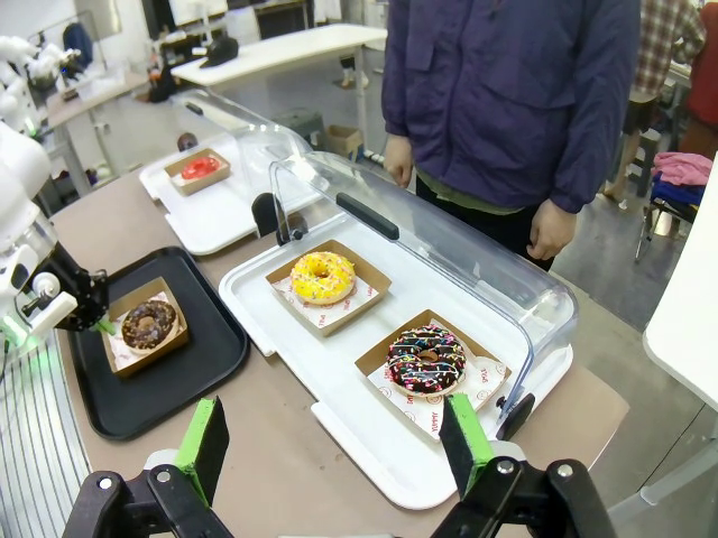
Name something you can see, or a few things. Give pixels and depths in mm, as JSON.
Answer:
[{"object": "red-glazed donut", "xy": [203, 168], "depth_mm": 873}, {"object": "black tray", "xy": [214, 337], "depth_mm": 558}]

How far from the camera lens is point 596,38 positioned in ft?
1.38

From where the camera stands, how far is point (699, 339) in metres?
0.47

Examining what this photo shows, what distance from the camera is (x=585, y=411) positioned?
43.2cm

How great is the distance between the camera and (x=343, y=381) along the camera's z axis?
492 millimetres

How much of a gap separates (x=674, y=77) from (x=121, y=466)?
305.4 cm

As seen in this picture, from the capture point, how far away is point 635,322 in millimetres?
1548

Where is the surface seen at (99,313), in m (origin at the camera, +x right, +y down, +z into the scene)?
(-0.390, 0.054, 0.522)

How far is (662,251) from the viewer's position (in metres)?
1.86

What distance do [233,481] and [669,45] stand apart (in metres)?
2.35

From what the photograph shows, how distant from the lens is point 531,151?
22.67 inches

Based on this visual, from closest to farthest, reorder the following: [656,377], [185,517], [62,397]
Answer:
[185,517]
[62,397]
[656,377]

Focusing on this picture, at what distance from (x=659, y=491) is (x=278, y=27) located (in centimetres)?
400.0

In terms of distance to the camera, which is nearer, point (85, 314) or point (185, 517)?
point (185, 517)

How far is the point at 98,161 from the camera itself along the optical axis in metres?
2.33

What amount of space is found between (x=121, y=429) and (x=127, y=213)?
56.7 centimetres

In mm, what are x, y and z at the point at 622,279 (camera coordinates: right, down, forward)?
(1318, 13, 1749)

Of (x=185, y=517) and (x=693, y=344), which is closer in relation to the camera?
(x=185, y=517)
